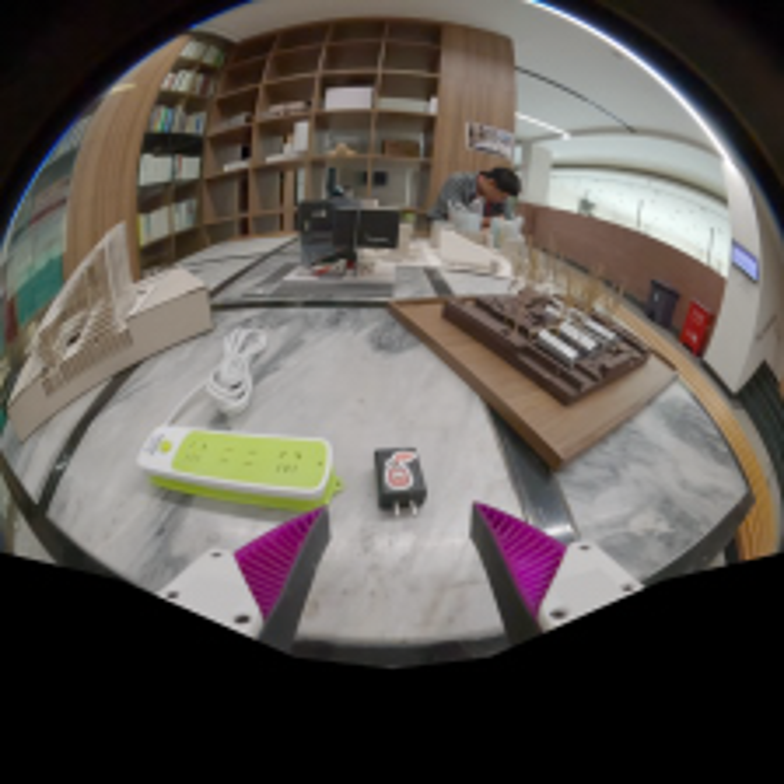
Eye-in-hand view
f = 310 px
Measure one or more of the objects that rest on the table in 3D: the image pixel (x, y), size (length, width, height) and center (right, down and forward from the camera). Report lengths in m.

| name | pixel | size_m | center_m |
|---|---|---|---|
| green white power strip | [260, 470] | [0.203, 0.059, 0.031] | [-0.145, 0.070, 0.239] |
| black power adapter | [397, 470] | [0.052, 0.037, 0.024] | [0.004, 0.076, 0.251] |

